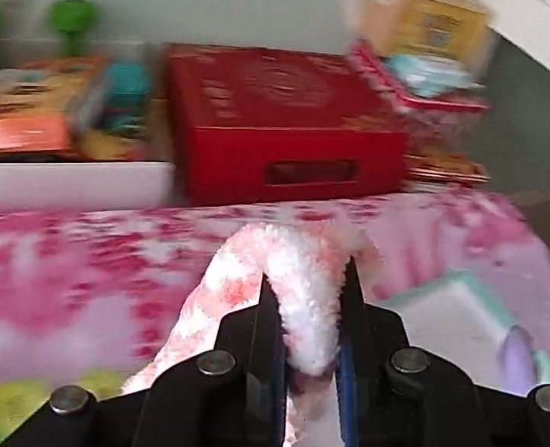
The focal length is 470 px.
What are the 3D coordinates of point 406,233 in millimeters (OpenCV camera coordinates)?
(158, 15, 555)

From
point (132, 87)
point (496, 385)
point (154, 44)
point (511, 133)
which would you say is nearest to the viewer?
point (496, 385)

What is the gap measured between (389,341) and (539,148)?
1.451 m

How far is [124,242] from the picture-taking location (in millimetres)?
453

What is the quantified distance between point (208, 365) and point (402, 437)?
3.5 cm

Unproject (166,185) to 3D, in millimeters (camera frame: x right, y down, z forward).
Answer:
(-120, -40, 509)

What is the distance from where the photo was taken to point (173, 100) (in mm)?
640

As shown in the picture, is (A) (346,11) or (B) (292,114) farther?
(A) (346,11)

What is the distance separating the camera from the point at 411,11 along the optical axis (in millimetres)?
683

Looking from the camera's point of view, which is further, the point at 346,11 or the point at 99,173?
the point at 346,11

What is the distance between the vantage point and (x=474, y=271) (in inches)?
20.86

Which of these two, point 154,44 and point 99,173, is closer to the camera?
point 99,173

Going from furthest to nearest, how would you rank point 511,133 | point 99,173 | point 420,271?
point 511,133
point 420,271
point 99,173

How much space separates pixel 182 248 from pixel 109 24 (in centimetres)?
41.3

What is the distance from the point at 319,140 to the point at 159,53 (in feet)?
1.033

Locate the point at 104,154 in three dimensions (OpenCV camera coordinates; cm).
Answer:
(-19.1, -7.2, 49.9)

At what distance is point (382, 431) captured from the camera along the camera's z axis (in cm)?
7.1

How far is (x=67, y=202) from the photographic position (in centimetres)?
47.5

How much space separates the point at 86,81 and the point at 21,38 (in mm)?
231

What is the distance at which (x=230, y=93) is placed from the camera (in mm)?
623

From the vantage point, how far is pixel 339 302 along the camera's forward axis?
10.2 centimetres

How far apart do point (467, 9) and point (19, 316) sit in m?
0.793

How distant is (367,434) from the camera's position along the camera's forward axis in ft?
0.229
